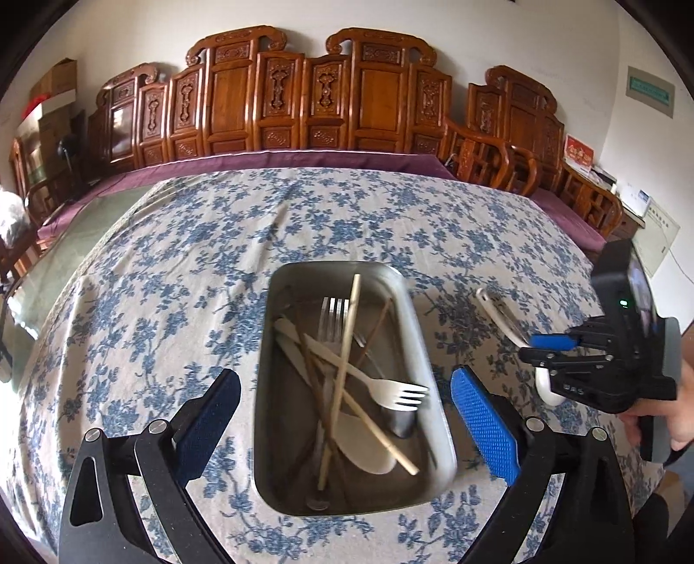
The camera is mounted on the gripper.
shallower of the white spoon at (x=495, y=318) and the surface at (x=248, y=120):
The white spoon at (x=495, y=318)
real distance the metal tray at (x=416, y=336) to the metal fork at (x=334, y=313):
0.075m
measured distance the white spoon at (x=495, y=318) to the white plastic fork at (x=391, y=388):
0.175m
